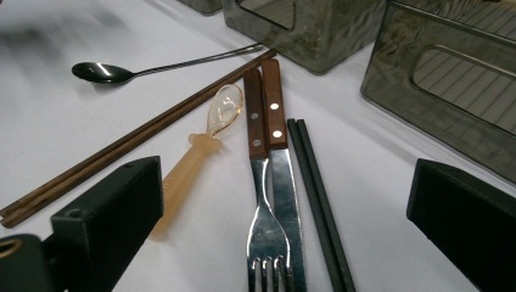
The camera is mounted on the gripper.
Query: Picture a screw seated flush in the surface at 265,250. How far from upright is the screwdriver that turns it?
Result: 2°
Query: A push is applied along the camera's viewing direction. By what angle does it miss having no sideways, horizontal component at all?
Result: 39°
